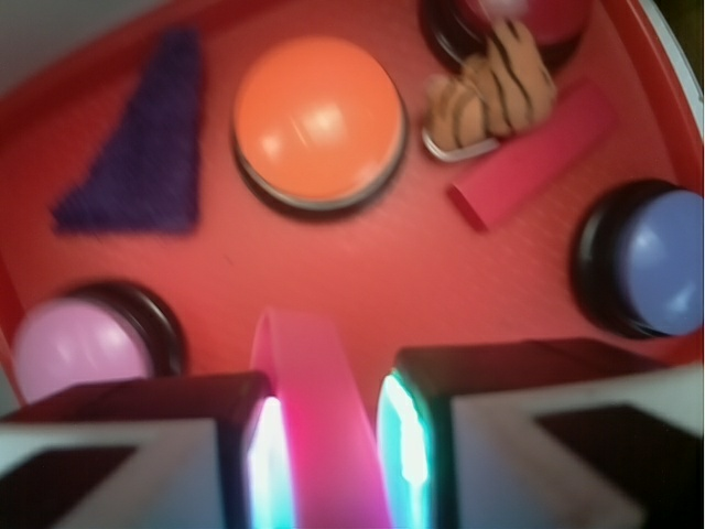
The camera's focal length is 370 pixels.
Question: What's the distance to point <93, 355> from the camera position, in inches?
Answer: 6.5 in from the camera.

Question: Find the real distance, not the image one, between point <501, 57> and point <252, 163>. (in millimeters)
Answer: 113 mm

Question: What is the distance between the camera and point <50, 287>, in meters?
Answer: 0.190 m.

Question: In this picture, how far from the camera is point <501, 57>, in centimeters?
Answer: Roughly 14.4 cm.

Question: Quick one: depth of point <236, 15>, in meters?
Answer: It's 0.181 m away.

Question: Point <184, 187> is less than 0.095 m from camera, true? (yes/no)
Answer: no

